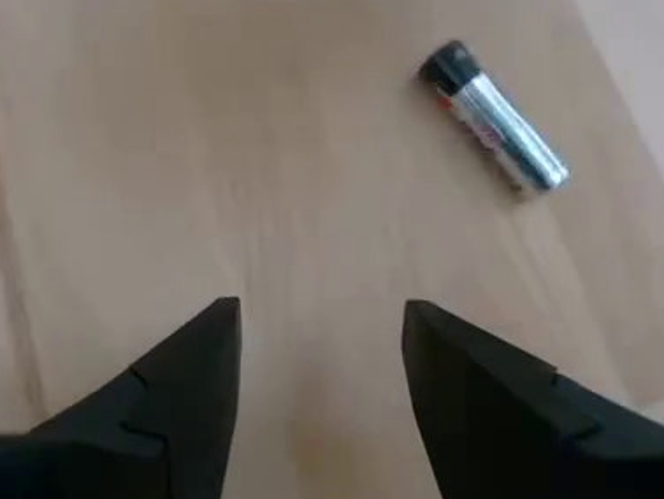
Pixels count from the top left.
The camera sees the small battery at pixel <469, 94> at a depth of 6 inches.
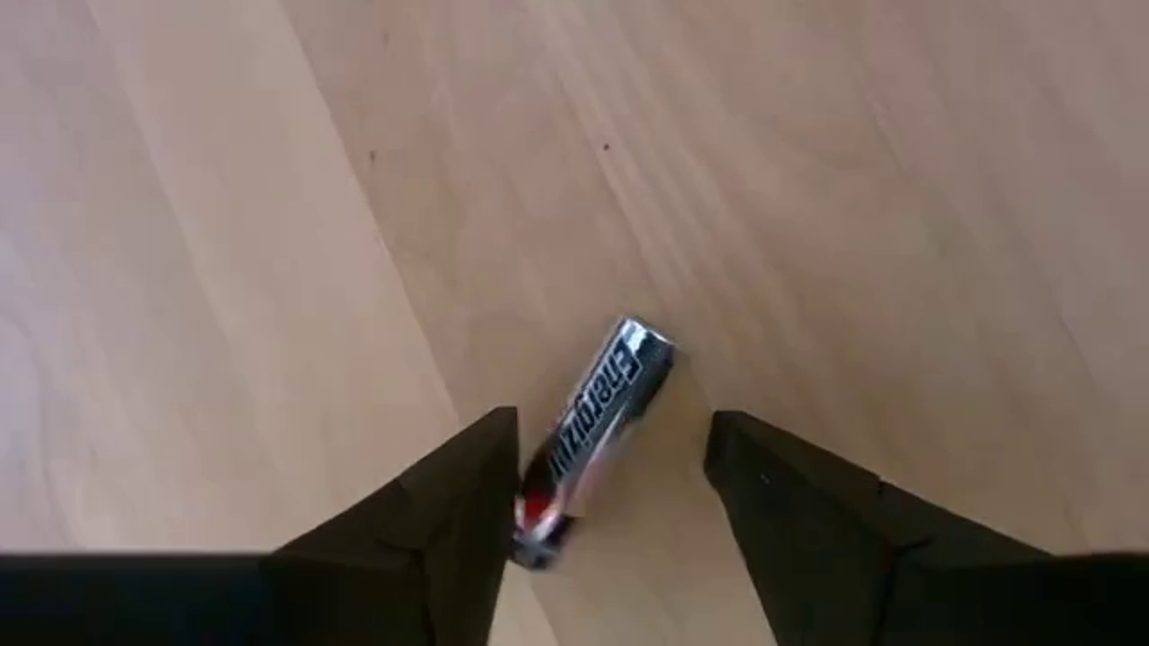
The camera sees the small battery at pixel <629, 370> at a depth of 4 inches.
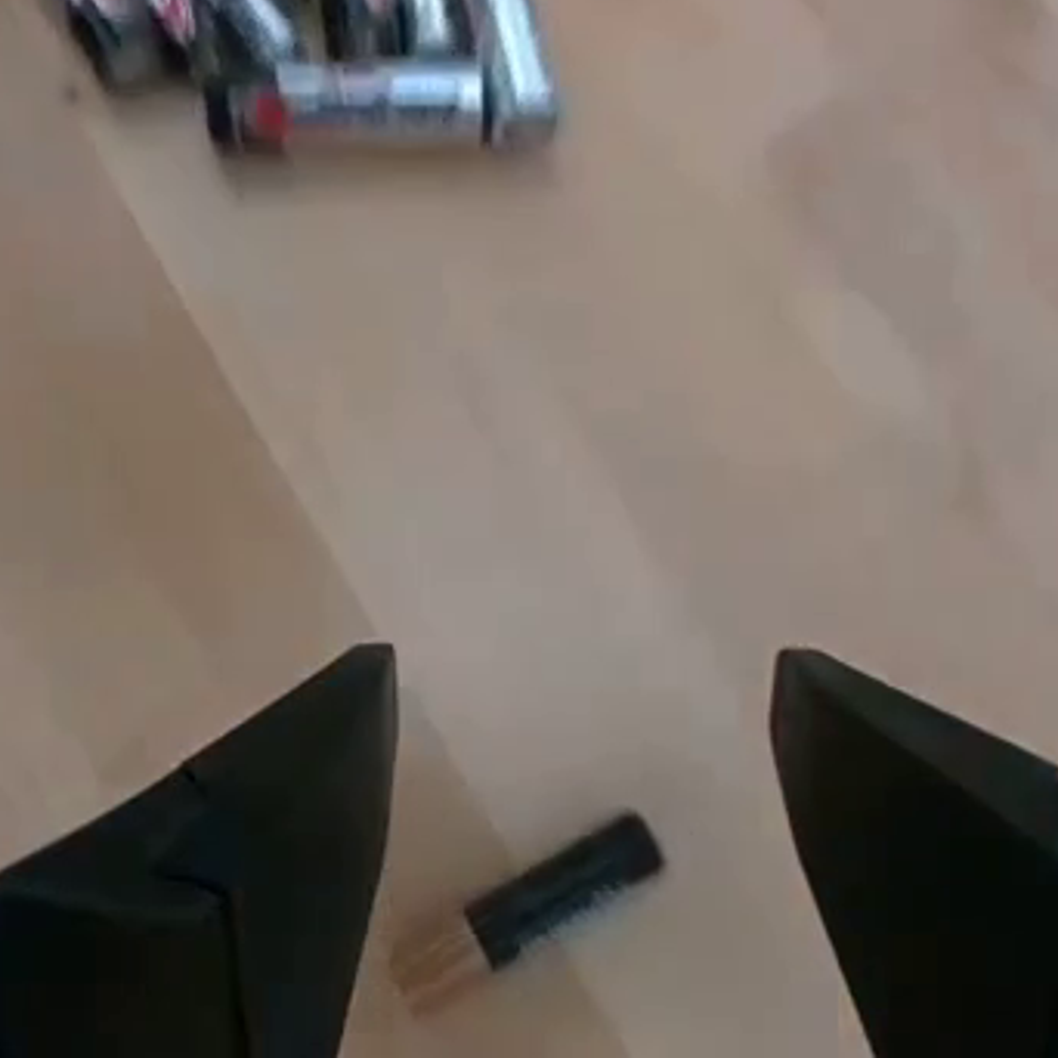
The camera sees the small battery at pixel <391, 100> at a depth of 7 inches.
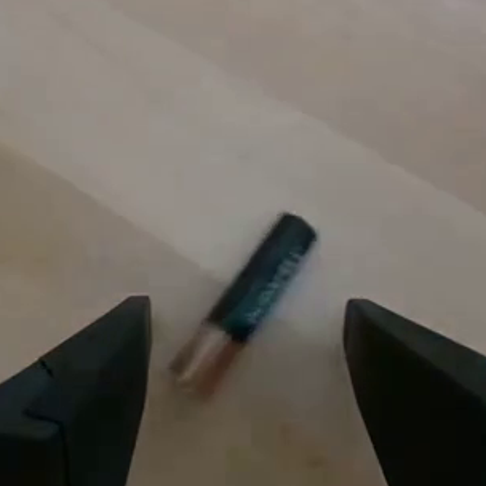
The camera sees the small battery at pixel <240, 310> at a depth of 4 inches.
